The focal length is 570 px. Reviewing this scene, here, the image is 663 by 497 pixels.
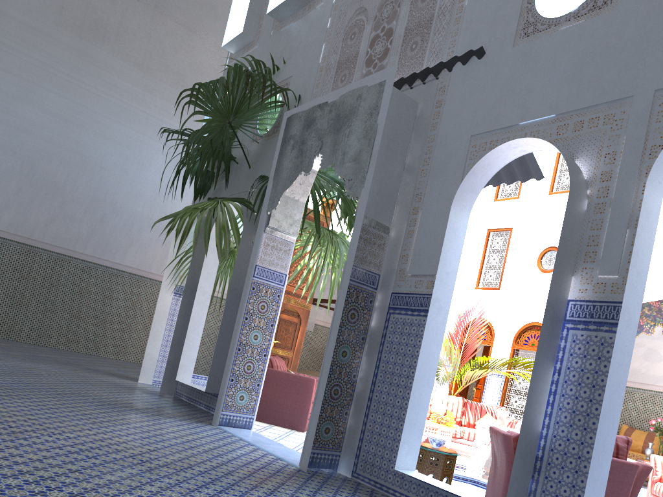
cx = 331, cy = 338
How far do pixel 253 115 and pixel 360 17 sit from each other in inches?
59.7

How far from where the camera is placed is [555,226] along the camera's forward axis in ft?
26.0

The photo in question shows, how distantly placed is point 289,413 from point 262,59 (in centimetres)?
344

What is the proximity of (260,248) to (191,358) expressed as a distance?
1.58 m

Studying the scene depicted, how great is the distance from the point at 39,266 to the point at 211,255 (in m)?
3.90

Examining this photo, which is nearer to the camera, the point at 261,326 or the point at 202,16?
the point at 261,326

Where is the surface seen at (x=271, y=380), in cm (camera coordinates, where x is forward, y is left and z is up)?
(547, 58, -41)

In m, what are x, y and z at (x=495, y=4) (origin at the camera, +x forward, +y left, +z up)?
(3.14, -0.91, 1.85)

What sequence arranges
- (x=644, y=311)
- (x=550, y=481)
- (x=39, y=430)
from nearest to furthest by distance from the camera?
1. (x=550, y=481)
2. (x=39, y=430)
3. (x=644, y=311)

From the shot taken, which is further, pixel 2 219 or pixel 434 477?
pixel 2 219

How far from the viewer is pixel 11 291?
302 inches

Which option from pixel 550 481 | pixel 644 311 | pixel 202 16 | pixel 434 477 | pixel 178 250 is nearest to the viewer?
pixel 550 481

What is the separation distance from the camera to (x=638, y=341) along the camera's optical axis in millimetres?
8978

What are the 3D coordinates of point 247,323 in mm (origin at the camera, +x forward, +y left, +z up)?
(4149, 613, 108)

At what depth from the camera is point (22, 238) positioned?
769 centimetres

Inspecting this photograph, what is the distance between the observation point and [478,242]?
897 centimetres

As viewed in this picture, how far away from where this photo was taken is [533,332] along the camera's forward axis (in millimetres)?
7880

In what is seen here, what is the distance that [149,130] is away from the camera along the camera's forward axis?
337 inches

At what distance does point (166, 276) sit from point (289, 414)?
6.61ft

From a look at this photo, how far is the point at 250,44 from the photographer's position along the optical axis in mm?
5835

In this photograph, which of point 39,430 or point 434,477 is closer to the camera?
point 39,430

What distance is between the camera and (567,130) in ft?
8.57

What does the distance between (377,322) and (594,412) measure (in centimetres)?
143
